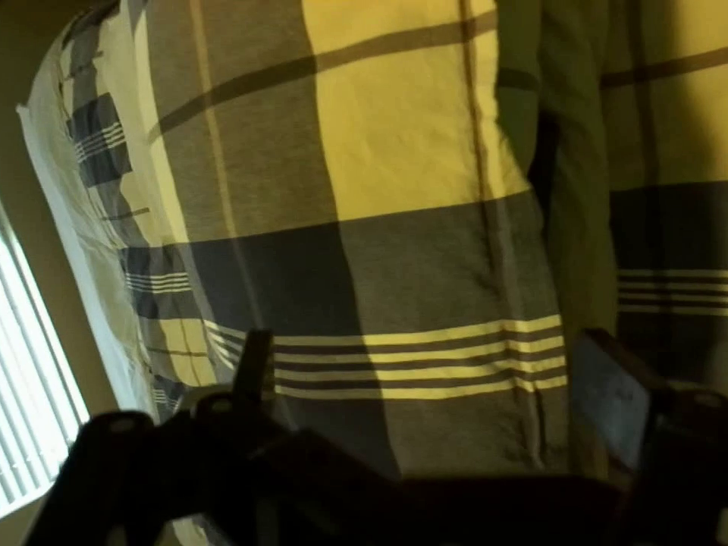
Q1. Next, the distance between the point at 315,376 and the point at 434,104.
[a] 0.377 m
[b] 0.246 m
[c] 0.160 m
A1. c

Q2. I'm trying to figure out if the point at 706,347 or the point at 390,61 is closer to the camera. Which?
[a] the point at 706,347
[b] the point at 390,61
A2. b

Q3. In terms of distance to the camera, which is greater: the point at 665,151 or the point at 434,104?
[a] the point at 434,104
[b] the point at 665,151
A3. b

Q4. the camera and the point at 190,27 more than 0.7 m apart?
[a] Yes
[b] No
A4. b

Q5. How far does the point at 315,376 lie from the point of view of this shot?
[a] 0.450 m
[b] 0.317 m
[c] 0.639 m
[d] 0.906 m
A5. b

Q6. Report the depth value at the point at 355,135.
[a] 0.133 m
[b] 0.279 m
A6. b

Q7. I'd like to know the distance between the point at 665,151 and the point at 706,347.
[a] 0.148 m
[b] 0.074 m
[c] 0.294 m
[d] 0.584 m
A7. a

